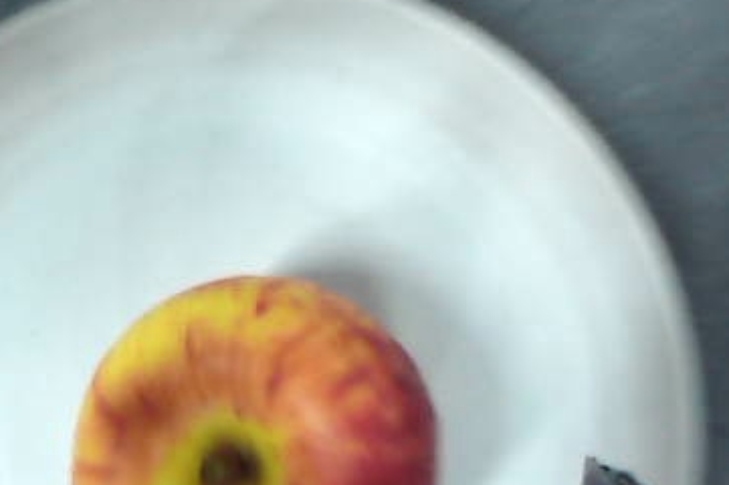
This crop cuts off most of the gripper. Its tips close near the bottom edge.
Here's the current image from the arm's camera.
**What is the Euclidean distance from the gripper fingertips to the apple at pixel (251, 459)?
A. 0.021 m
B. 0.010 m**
A. 0.021 m

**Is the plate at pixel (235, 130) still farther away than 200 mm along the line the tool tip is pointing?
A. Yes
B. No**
B. No

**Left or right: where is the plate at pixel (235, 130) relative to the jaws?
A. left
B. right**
A. left

